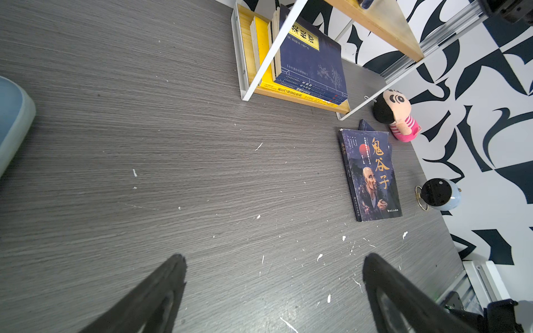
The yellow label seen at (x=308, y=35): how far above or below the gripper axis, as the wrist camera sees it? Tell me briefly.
Move 12.9 centimetres up.

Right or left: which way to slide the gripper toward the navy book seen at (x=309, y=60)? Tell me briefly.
right

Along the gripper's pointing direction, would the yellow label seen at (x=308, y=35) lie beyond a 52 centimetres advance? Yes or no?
No

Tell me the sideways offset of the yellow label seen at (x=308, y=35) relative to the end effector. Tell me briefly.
Roughly 7.8 centimetres right.

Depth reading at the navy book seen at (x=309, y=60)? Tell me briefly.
I'd estimate 37.7 centimetres.

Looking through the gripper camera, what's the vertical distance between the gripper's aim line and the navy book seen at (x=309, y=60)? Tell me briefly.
8.5 centimetres up in the wrist view.

